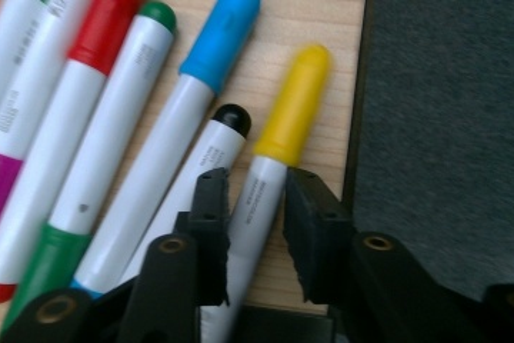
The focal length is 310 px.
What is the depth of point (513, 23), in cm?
79.9
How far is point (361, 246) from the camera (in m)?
0.066
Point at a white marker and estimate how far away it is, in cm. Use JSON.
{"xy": [92, 55], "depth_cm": 11.3}
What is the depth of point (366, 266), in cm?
6.0
